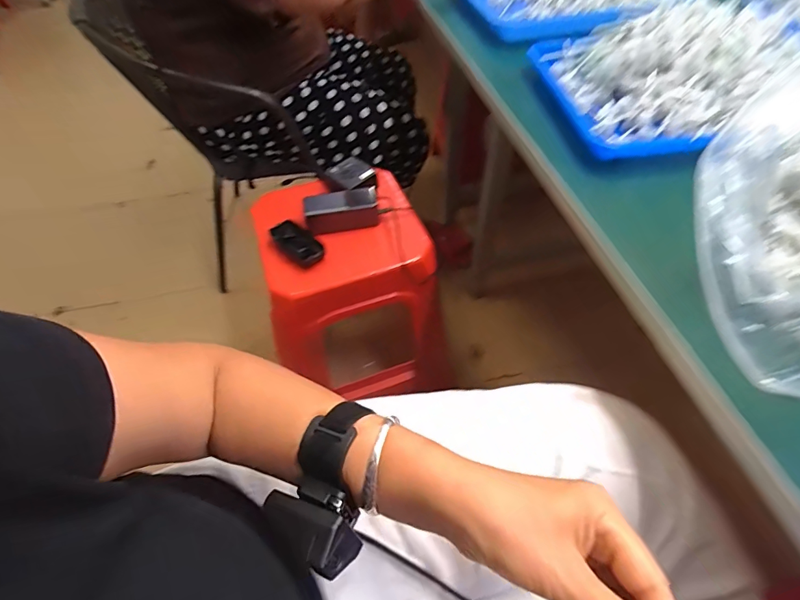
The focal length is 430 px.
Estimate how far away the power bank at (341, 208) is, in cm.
78.9
